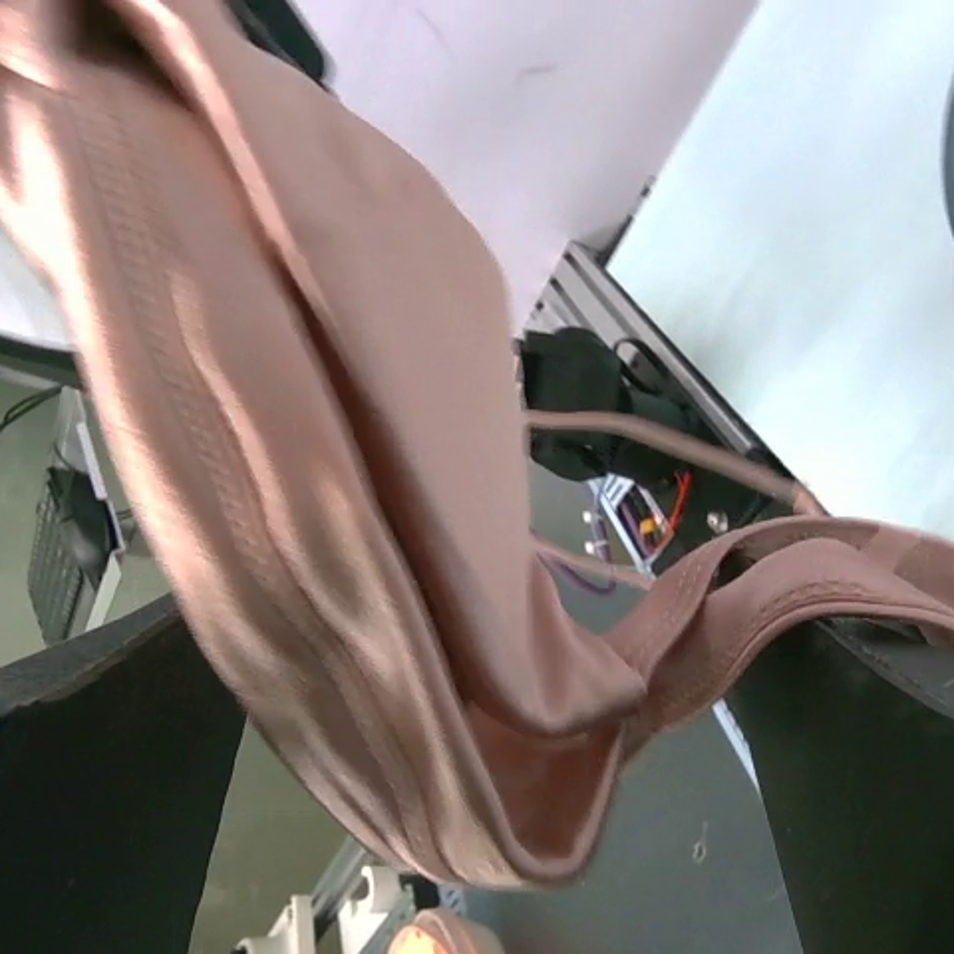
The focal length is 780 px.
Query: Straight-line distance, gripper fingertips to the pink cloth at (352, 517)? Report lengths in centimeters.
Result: ~7.1 centimeters
